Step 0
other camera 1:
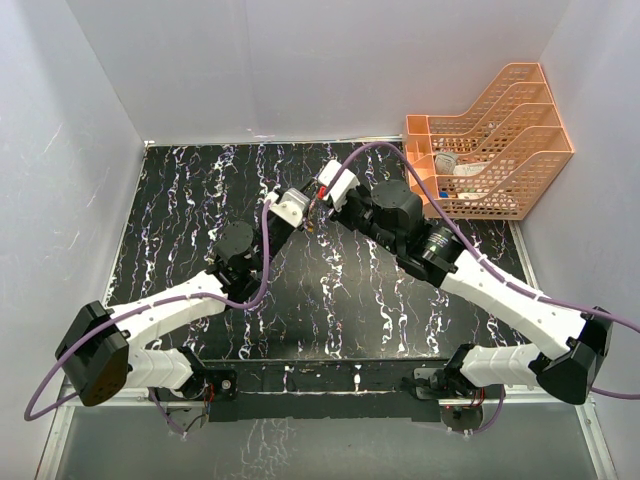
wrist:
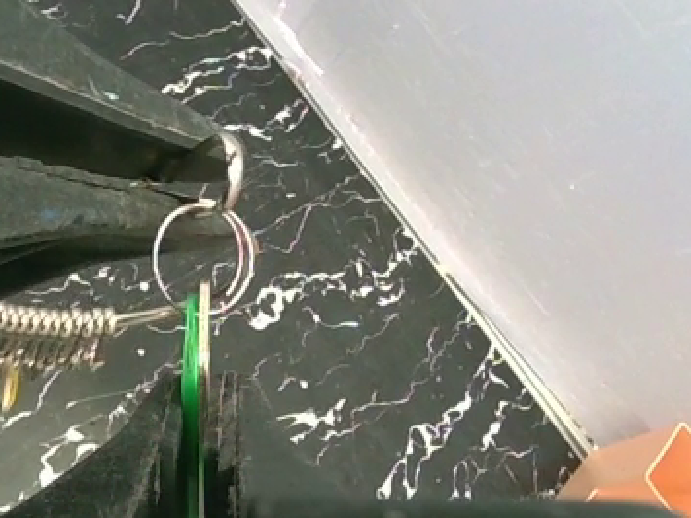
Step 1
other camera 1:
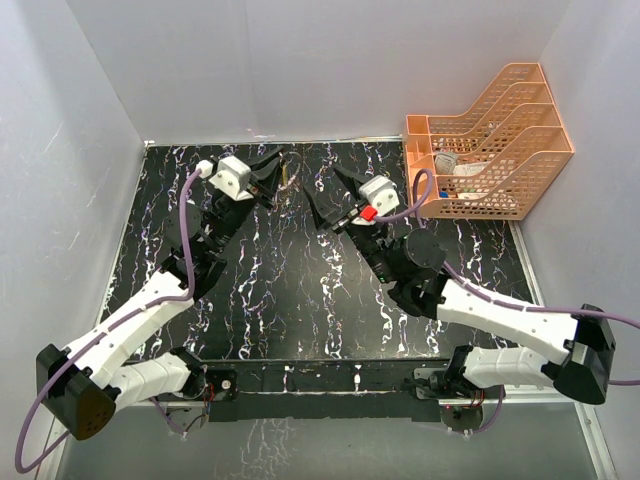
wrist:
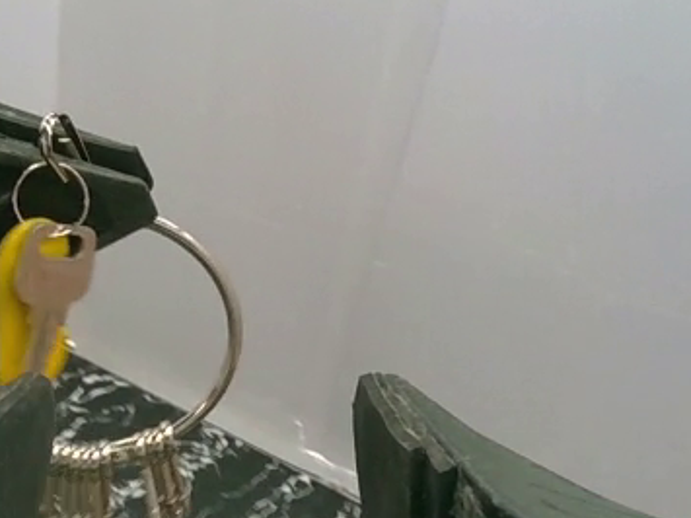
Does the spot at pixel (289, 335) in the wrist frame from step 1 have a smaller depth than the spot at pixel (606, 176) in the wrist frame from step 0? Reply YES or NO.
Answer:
NO
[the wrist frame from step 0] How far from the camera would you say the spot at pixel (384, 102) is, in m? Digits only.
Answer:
0.694
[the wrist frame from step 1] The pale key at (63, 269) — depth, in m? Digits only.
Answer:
0.182
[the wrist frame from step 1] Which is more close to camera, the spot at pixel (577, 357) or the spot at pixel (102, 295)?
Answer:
spot at pixel (577, 357)
